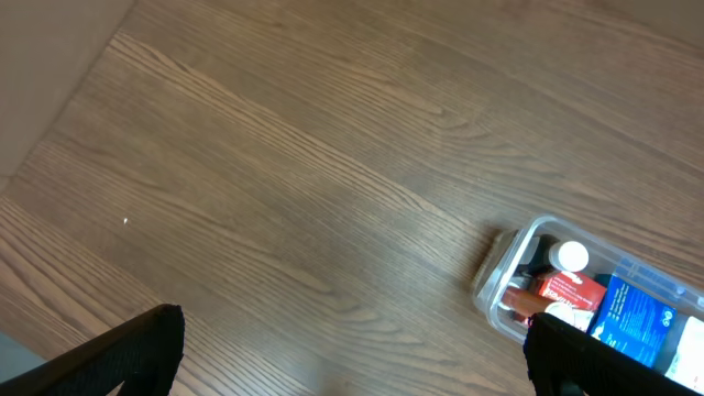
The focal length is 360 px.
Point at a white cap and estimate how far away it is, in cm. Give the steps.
Position in the image: (568, 256)
Endpoints: (568, 241), (568, 271)
Size in pixels = 271 - 241 = 30 px
Real size: about 2.9 cm
Distance = focal length * real size / size in pixels = 360 * 2.9 / 30 = 34.8 cm
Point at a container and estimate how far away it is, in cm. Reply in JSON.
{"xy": [609, 260], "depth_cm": 38.4}
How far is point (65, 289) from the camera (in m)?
0.47
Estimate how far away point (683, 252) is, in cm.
45.9
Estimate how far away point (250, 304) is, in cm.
46.0
